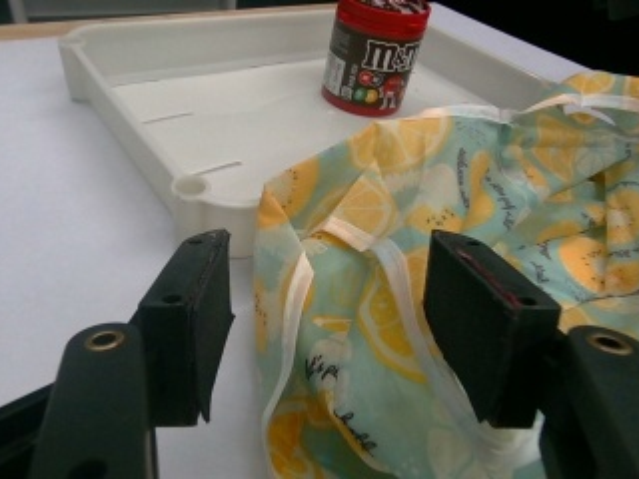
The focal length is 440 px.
[request] Estimate the distance between the camera and point (342, 24). No need to be exact.
[reply] 302 millimetres or so.
[request] If I'm looking through this camera, how far away is point (402, 344)? No need to be exact.
[reply] Around 118 millimetres.
[request] Less than 400 millimetres from the camera: is that where point (474, 200) is?
[reply] Yes.
[request] Is point (260, 312) farther from the camera than point (370, 450), or is it the other way around?
[reply] Point (260, 312).
[request] Point (488, 310) or point (464, 148): which one is farther away from the camera?
[reply] Point (464, 148) is deeper.
